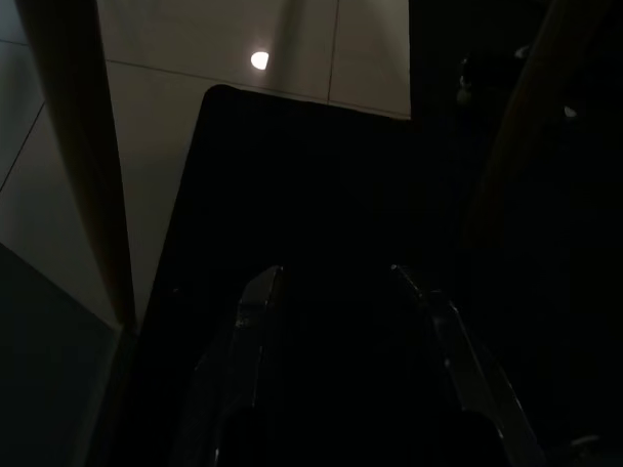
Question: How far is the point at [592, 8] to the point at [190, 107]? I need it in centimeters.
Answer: roughly 74.3 centimetres

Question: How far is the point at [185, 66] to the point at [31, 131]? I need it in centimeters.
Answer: roughly 35.7 centimetres

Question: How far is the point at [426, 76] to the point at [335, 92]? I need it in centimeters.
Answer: roughly 25.1 centimetres

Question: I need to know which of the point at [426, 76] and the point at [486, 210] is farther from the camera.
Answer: the point at [426, 76]

